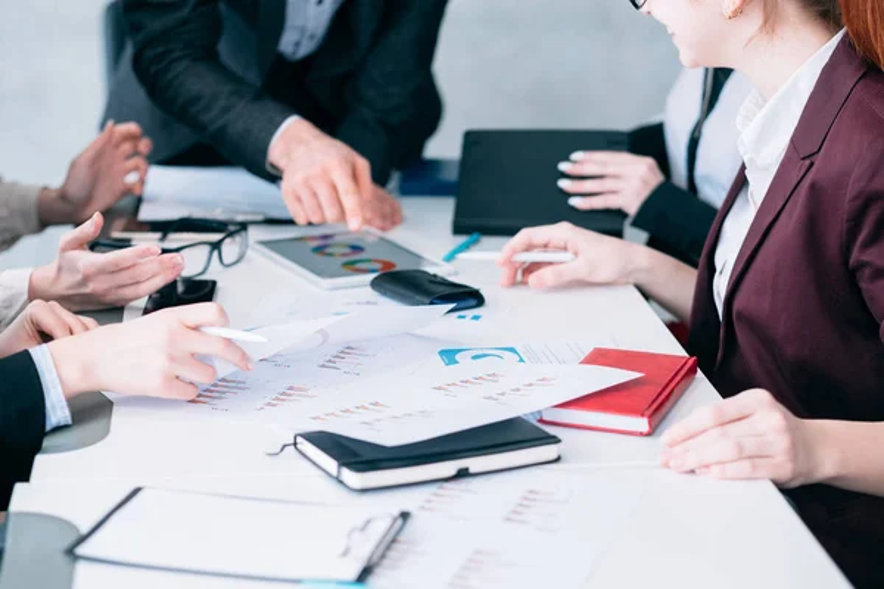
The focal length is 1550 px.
Q: Is the red notebook near column 629, row 395 further back in the scene than the black laptop?
[A] No
[B] Yes
A: A
Q: what is distance of the paper with colored chart near column 447, row 398 to the camera
[A] 2.3 feet
[B] 4.1 feet
A: B
Q: Find the depth of the clipboard near column 240, row 538.
[A] 6.3 feet
[B] 20.9 feet
[C] 3.4 feet
[D] 11.5 feet
A: C
Q: Looking at this photo, is the black notebook near column 430, row 455 or the tablet computer farther from where the picture was taken?
[A] the tablet computer
[B] the black notebook
A: A
Q: From this vantage point, how far off is pixel column 570, row 205?
[A] 6.1 feet
[B] 21.6 feet
[C] 3.3 feet
[D] 11.5 feet
A: A
Q: Seen from the camera, which is farther off, pixel column 288, row 374 or pixel column 283, row 136?
[A] pixel column 288, row 374
[B] pixel column 283, row 136
A: B
Q: I'd like to know the distance between the clipboard near column 240, row 538 and the tablet computer near column 346, row 258.
[A] 2.3 feet
[B] 4.8 feet
[C] 9.9 feet
[D] 1.1 feet
A: A
Q: Length of the straight line joining pixel column 570, row 205 and the paper with colored chart near column 447, row 398?
[A] 2.2 feet
[B] 3.9 feet
A: A
